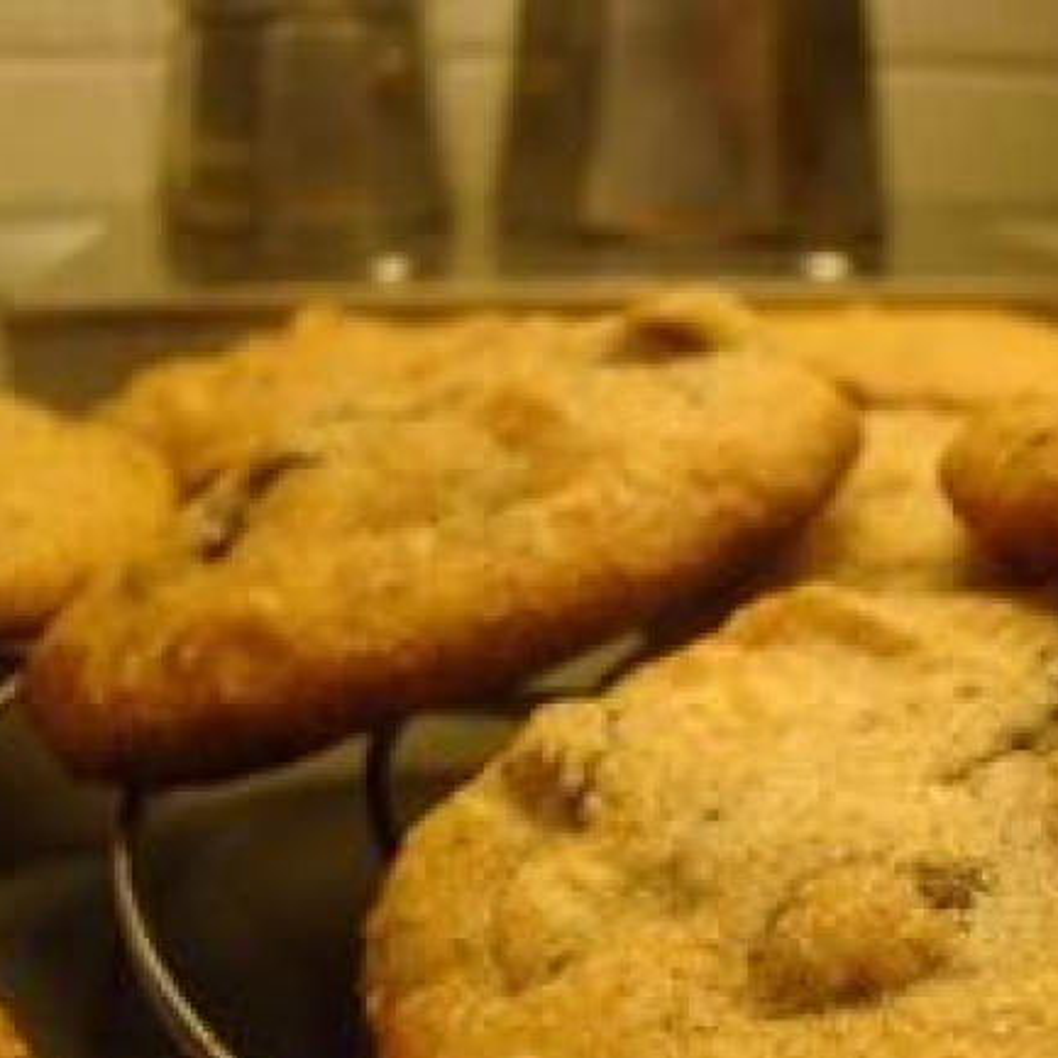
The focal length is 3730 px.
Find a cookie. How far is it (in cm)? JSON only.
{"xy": [436, 548], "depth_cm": 32.2}
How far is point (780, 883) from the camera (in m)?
0.272
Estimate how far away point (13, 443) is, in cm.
38.0
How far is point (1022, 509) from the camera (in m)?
0.316
